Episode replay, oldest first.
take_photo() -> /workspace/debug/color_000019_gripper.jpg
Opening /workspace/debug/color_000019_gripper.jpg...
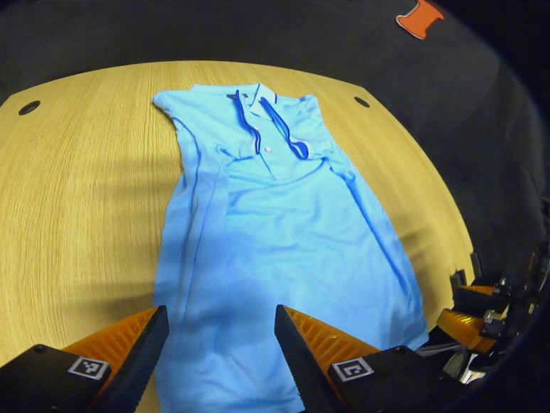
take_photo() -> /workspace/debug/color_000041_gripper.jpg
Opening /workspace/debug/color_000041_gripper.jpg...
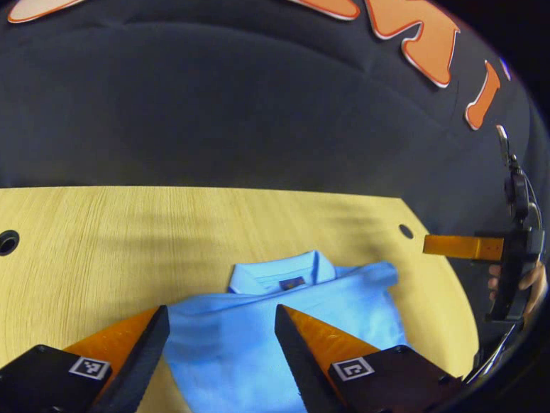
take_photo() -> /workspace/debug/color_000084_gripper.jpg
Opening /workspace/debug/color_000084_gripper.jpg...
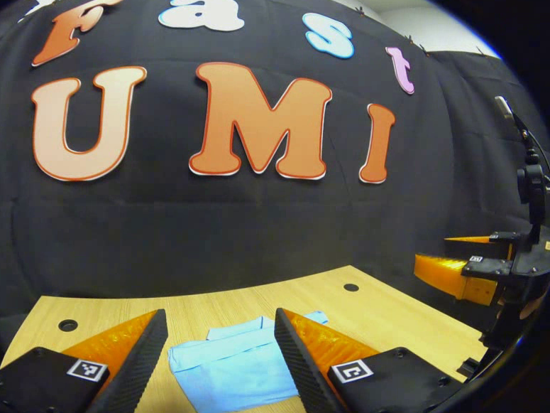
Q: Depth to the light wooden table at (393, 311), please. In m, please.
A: around 0.55 metres
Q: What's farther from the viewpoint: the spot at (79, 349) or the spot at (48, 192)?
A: the spot at (48, 192)
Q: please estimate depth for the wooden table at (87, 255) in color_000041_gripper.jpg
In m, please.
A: around 0.23 metres
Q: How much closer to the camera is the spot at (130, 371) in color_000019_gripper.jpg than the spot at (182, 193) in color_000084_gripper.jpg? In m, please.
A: 0.41 metres
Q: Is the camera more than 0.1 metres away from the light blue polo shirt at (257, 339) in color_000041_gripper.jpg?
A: yes
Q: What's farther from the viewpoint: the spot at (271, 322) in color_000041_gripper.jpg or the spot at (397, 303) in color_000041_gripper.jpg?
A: the spot at (397, 303) in color_000041_gripper.jpg
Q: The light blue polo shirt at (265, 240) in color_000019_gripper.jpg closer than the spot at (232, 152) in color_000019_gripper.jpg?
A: yes
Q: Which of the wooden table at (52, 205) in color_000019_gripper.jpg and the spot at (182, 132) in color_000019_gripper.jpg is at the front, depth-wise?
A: the wooden table at (52, 205) in color_000019_gripper.jpg
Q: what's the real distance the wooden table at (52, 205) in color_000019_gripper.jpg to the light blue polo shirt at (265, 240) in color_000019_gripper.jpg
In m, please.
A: around 0.27 metres
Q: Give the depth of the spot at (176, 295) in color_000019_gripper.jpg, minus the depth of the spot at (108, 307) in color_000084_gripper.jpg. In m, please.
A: -0.25 metres
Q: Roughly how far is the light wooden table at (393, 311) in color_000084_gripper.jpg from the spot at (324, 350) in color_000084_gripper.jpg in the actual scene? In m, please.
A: around 0.63 metres
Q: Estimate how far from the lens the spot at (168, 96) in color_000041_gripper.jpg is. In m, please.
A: around 0.22 metres
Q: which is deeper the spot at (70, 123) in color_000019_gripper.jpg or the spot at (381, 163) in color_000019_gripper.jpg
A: the spot at (381, 163) in color_000019_gripper.jpg
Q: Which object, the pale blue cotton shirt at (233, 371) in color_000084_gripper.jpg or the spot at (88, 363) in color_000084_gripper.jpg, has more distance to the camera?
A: the pale blue cotton shirt at (233, 371) in color_000084_gripper.jpg
